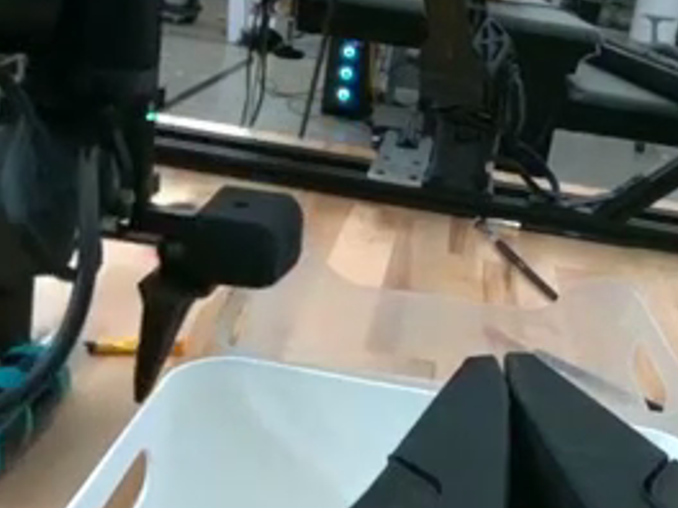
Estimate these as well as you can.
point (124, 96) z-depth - 0.341 metres
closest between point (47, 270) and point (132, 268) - Point (47, 270)
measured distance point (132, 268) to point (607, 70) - 0.857 metres
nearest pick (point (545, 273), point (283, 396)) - Point (283, 396)
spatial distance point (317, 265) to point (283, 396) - 0.265 metres
